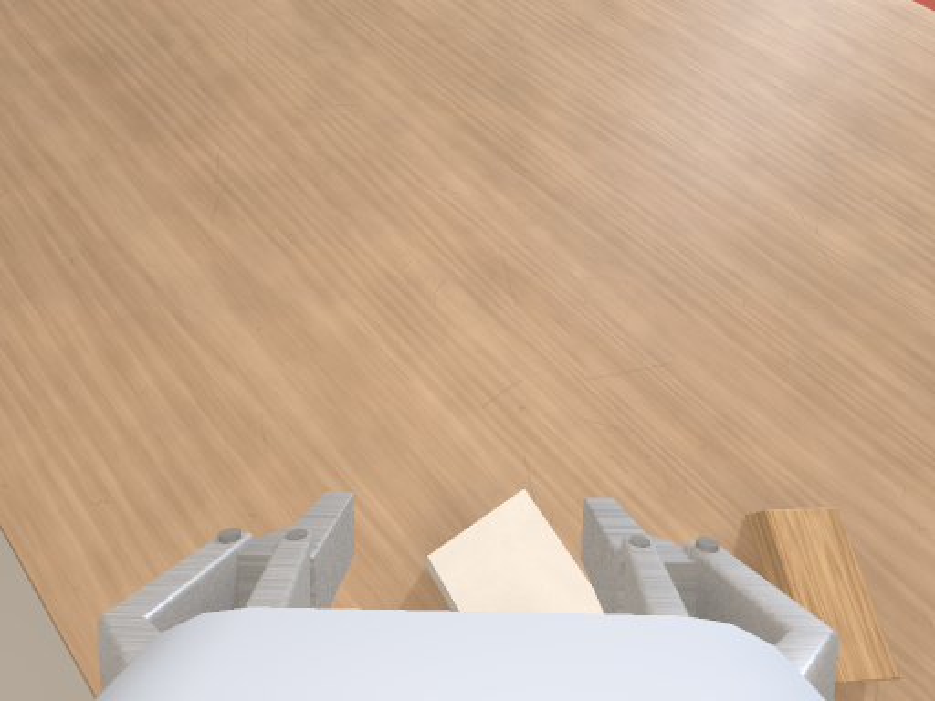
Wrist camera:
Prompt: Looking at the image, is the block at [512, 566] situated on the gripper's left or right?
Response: Right

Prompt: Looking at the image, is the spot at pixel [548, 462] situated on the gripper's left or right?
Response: Right

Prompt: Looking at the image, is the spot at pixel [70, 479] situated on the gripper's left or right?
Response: Left

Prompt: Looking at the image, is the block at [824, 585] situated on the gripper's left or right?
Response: Right

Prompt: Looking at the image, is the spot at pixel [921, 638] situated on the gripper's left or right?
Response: Right

